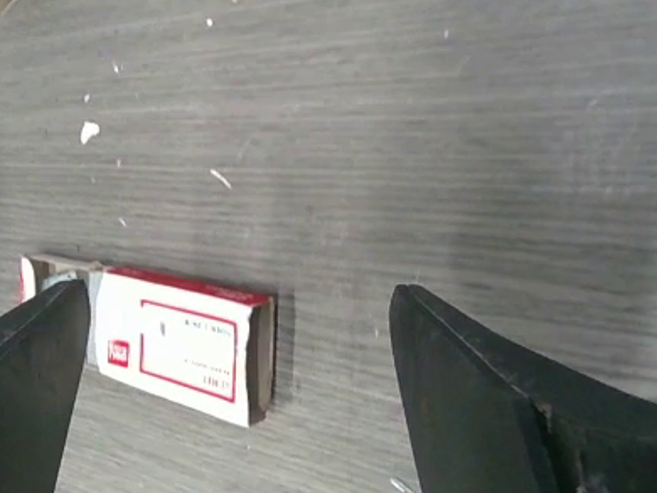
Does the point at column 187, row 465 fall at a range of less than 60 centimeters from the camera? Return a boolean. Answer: true
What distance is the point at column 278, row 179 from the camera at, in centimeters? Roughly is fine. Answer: approx. 20 centimeters
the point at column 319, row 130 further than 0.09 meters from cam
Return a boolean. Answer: true
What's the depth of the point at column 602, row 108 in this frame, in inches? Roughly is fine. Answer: approx. 6 inches
